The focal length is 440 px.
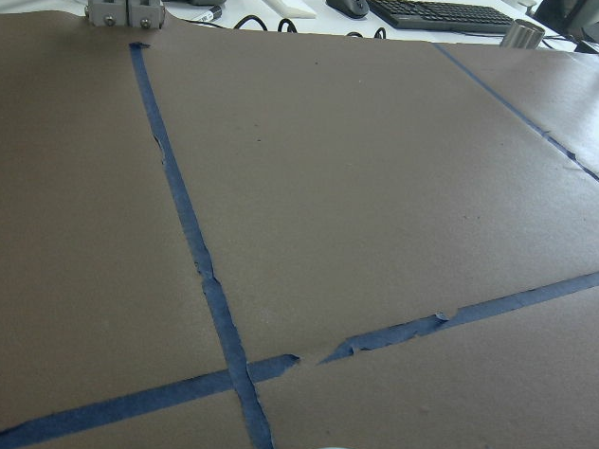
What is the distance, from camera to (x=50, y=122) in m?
0.31

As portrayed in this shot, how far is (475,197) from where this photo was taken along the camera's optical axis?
1.192 feet

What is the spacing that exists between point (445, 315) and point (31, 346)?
0.22 meters

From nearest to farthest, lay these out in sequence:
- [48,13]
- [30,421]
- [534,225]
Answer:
[30,421]
[534,225]
[48,13]

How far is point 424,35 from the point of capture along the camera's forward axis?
0.96m

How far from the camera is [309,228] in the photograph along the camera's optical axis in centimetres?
29.2

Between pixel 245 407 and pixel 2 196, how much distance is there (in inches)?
7.38

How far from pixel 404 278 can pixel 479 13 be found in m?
1.08

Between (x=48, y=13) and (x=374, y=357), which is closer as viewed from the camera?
(x=374, y=357)

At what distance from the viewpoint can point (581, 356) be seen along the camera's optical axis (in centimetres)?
26.3

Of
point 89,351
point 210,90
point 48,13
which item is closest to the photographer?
point 89,351

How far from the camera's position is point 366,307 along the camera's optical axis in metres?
0.26

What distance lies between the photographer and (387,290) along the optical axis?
26.7 centimetres

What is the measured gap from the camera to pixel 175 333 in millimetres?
216

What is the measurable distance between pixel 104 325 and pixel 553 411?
233mm

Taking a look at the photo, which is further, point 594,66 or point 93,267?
point 594,66

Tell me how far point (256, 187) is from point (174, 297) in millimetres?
109

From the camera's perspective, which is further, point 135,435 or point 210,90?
point 210,90

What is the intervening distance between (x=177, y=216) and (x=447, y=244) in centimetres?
18.5

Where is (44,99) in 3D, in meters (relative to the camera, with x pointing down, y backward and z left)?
(-0.094, -0.331, 0.192)

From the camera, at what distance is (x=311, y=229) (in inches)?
11.49

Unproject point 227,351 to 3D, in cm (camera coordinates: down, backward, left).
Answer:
(6.2, -21.5, 3.5)

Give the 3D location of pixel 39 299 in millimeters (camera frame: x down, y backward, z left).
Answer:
(37, -213, 126)
